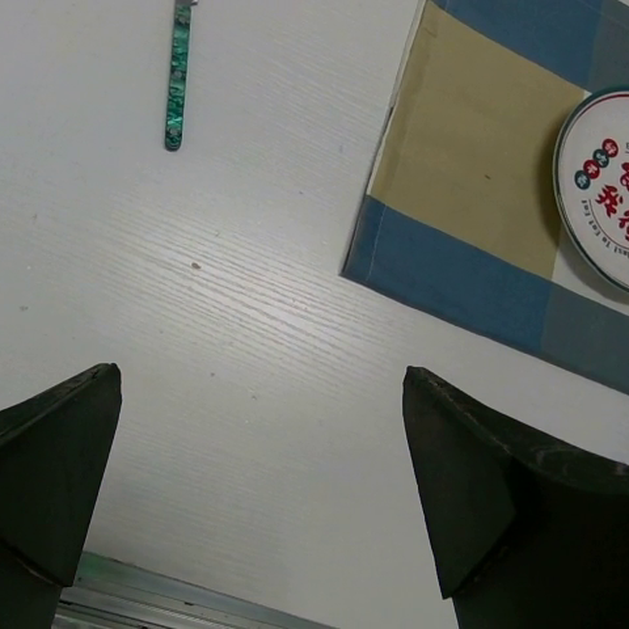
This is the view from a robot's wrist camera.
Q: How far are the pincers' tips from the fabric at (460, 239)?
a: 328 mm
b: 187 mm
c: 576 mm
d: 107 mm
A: a: 328 mm
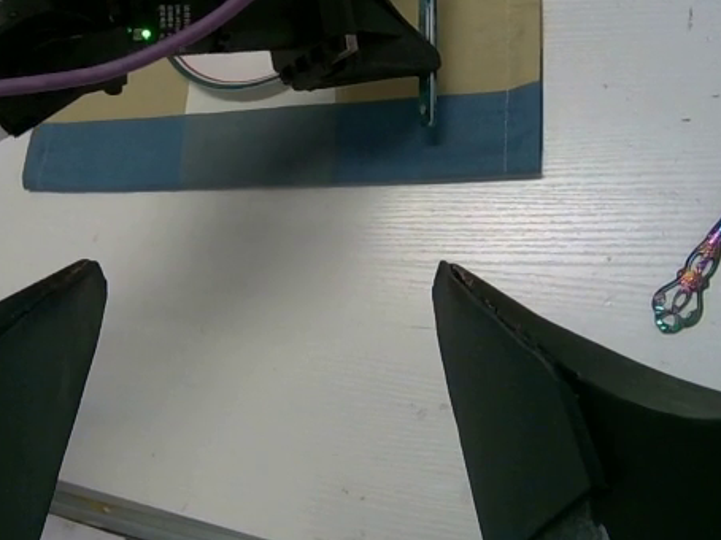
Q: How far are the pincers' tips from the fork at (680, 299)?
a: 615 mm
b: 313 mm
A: b: 313 mm
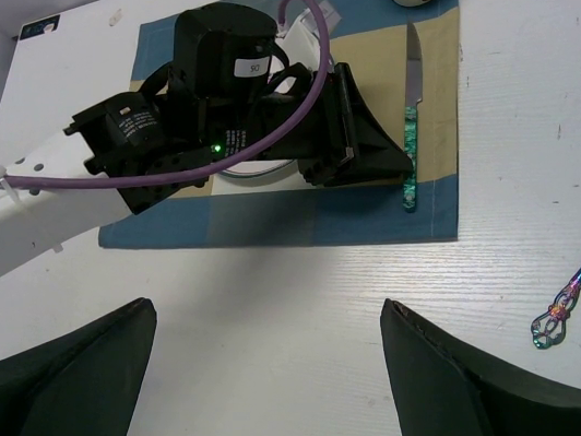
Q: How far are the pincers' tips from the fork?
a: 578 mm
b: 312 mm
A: b: 312 mm
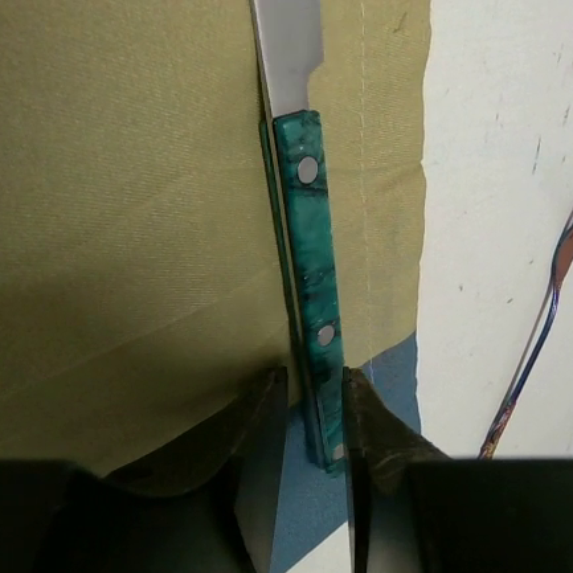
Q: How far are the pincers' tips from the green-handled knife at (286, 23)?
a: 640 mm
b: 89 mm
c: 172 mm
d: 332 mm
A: b: 89 mm
